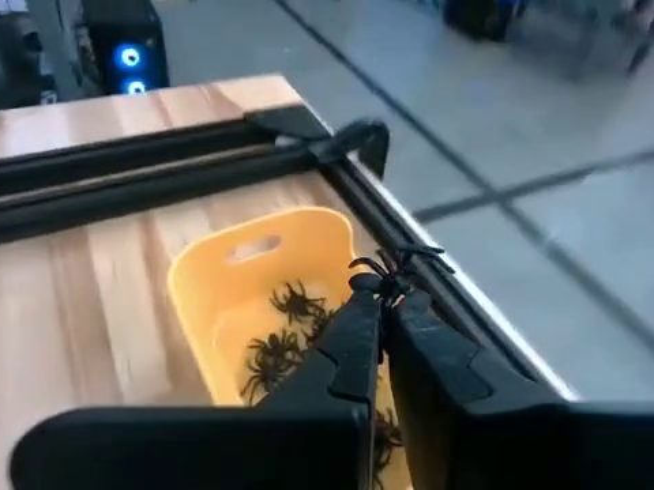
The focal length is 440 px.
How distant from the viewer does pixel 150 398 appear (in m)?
0.23

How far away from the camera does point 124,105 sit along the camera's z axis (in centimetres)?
44.3

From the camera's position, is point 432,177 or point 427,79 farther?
point 427,79

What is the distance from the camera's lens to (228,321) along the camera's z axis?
0.862ft

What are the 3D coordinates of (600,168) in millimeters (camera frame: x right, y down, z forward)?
(1256, -354, 1969)

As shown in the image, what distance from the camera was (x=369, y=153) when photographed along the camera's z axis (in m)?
0.39

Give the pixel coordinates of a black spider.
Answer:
[386,276]

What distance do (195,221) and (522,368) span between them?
0.794 feet

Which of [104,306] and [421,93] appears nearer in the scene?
[104,306]

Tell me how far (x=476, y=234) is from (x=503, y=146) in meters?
0.69

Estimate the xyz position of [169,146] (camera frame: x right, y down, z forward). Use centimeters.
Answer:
(-13.0, -8.2, 37.4)

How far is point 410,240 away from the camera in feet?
1.03

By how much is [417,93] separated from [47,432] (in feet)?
8.31

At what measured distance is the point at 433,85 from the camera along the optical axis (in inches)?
96.92

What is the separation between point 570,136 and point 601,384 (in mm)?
1423

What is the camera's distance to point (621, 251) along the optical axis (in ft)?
5.15

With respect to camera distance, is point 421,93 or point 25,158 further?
point 421,93

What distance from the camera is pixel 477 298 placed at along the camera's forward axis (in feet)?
0.91
